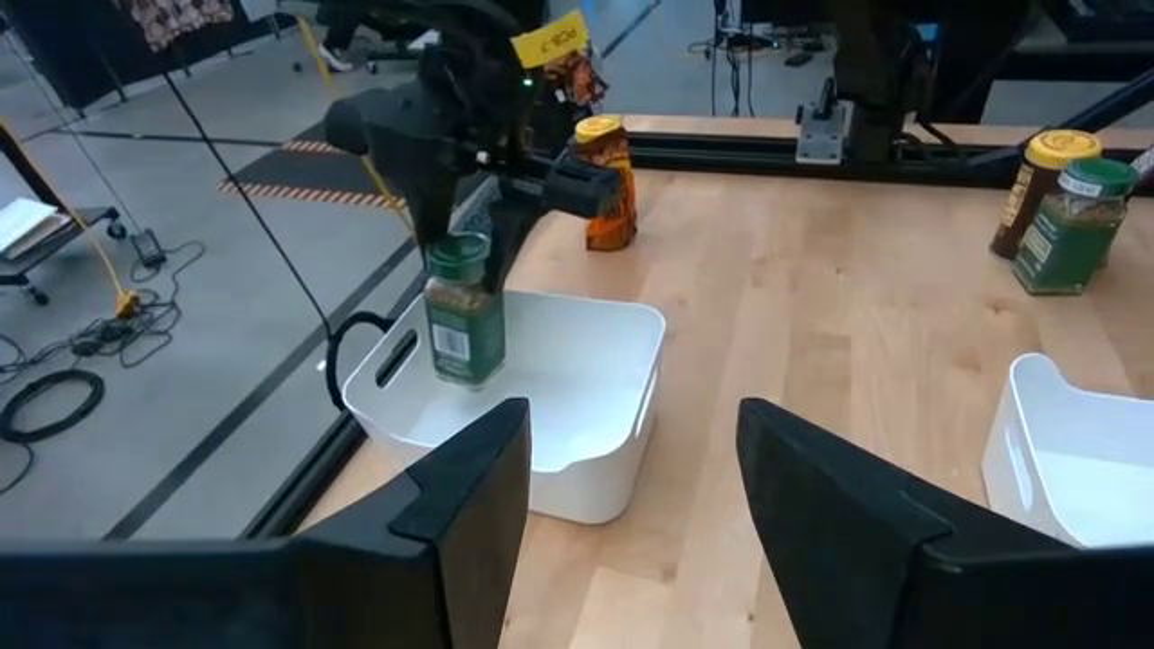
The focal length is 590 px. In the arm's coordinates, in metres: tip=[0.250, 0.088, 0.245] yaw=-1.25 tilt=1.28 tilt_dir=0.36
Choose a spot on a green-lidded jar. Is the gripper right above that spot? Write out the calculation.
Green-lidded jar: pixel (466, 310)
Where the gripper would land: below the picture
Error right in the picture ≈ -0.105 m
Error up in the picture ≈ 0.246 m
Picture right, in the arm's axes = (cos(yaw), sin(yaw)) = (cos(-1.25), sin(-1.25)) = (0.315, -0.949)
Picture up, in the arm's axes = (-sin(yaw), cos(yaw)) = (0.949, 0.315)
Move = error right × picture right + error up × picture up = -0.105 × (0.315, -0.949) + 0.246 × (0.949, 0.315) = (0.200, 0.177) m
New position = tip + move = (0.250, 0.088) + (0.200, 0.177) = (0.450, 0.265) m
Length of the move = √(0.200² + 0.177²) = 0.267 m
Lined up (within 0.02 m)? 0.267 ≥ 0.02, so no
